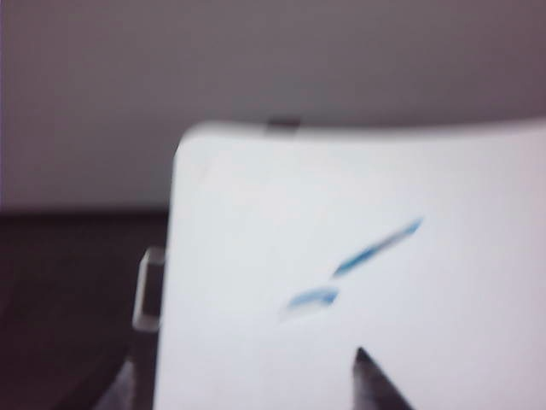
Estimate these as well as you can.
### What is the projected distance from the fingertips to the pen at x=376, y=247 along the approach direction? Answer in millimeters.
330

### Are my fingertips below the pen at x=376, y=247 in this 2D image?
yes

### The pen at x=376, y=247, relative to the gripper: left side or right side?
right

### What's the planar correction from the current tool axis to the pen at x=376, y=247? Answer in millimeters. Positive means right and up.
[125, -197]

